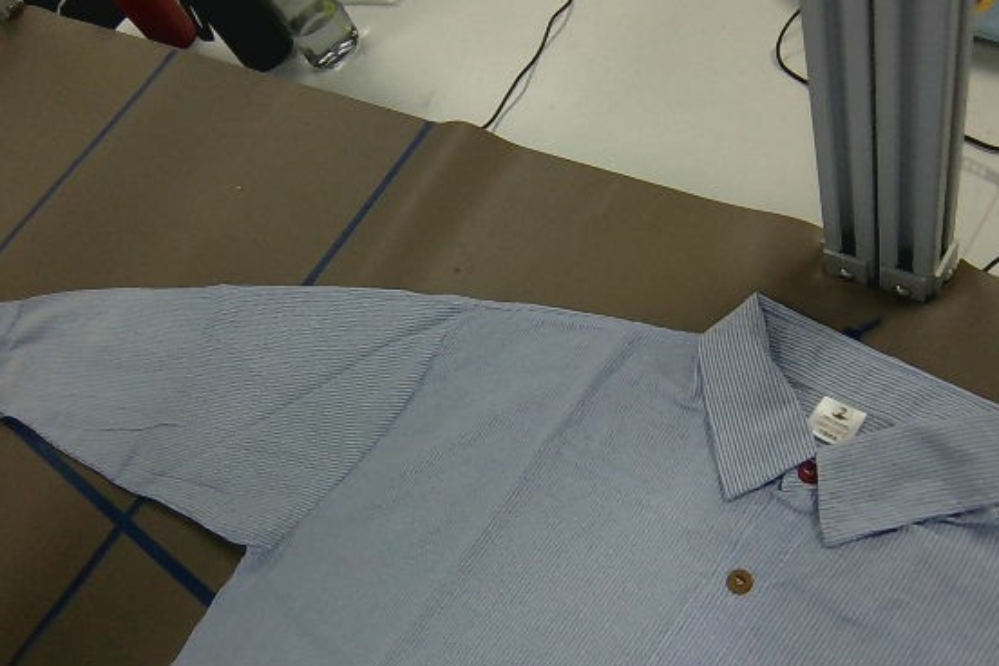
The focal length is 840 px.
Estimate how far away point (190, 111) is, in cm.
84.8
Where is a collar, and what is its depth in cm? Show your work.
Location: (936, 451)
Edges: (699, 377), (988, 506)
Size in pixels = √((988 − 699)² + (506 − 377)²) = 316 px
Actual size ≈ 16.6 cm
Distance = focal length × actual size ÷ size in pixels = 840 × 16.6 ÷ 316 = 44.1 cm
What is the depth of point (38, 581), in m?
0.62
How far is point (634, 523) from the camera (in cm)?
47.6
